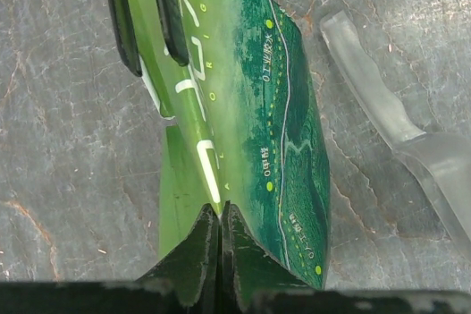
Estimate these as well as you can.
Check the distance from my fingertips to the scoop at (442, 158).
17.8 cm
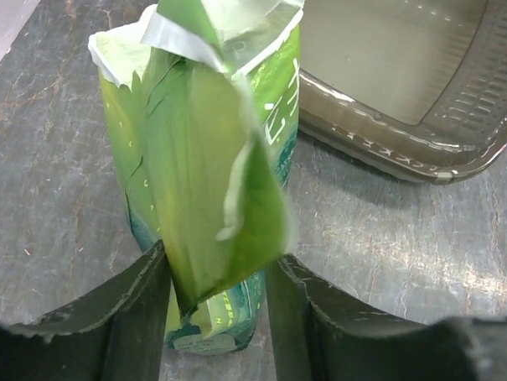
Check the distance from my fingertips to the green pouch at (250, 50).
10.2 cm
